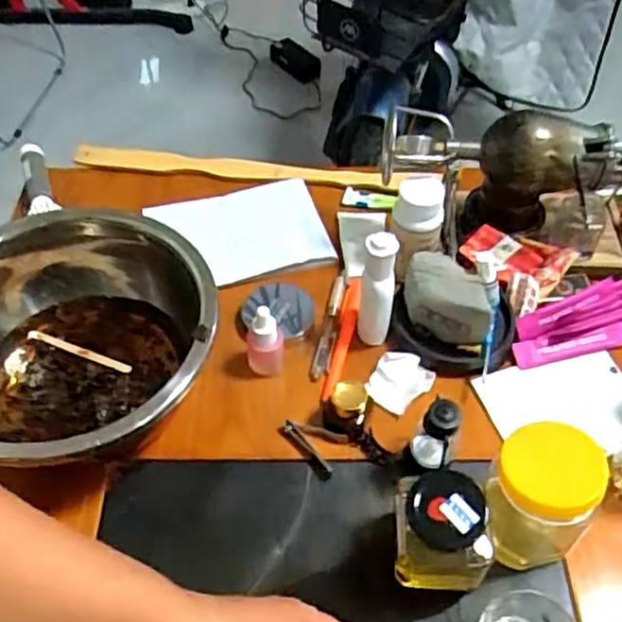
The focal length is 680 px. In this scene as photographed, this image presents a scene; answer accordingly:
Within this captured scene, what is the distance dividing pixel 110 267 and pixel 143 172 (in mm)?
204

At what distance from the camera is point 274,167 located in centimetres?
81.5

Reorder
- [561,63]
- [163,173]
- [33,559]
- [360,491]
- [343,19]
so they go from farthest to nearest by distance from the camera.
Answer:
[561,63], [343,19], [163,173], [360,491], [33,559]

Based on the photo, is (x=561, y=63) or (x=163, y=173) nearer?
(x=163, y=173)

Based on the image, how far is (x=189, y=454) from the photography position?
59.5 cm

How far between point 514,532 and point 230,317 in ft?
1.081

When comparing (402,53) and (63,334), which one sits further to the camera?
(402,53)

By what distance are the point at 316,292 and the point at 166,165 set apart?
0.837ft

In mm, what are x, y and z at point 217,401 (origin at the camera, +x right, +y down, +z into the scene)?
(-86, 83, 628)

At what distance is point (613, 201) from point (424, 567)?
0.489m

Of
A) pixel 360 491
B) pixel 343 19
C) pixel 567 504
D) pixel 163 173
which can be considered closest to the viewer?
pixel 567 504

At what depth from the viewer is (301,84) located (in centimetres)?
222.8

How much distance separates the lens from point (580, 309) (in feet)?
2.205

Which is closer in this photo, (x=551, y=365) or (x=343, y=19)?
(x=551, y=365)

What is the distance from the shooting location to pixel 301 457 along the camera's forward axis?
1.943 ft

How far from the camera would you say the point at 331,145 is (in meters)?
1.627

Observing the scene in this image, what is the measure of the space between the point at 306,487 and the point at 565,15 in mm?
1555

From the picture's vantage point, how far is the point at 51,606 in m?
0.342

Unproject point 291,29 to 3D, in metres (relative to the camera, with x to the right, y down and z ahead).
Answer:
(-0.059, -0.855, 2.081)

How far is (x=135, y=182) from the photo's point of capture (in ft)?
2.758

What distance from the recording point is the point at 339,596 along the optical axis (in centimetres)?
52.5

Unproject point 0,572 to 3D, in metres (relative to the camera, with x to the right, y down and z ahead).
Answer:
(-0.151, 0.127, 0.332)

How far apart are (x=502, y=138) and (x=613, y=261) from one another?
0.178 meters
